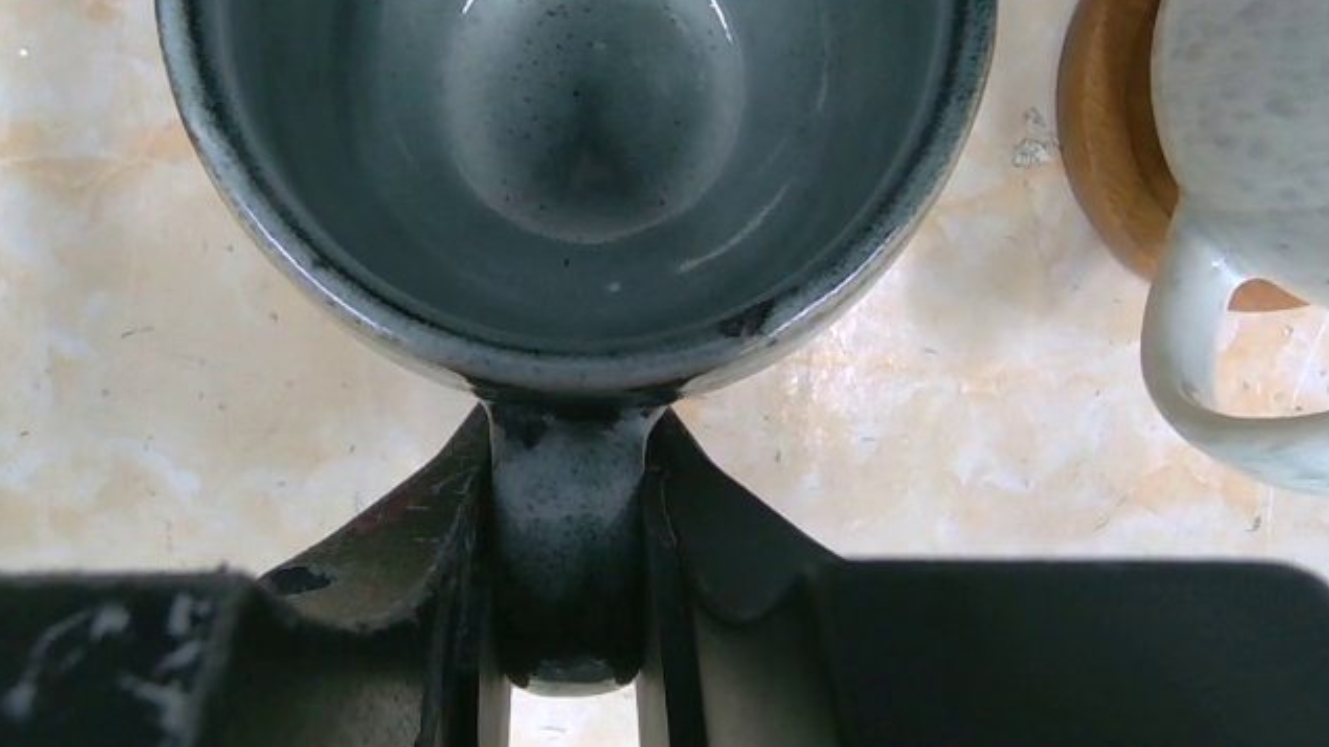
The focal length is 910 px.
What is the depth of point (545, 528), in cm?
8.7
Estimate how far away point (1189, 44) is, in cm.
14.9
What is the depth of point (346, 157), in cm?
11.0
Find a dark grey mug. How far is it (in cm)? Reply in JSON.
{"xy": [578, 9], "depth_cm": 12.9}
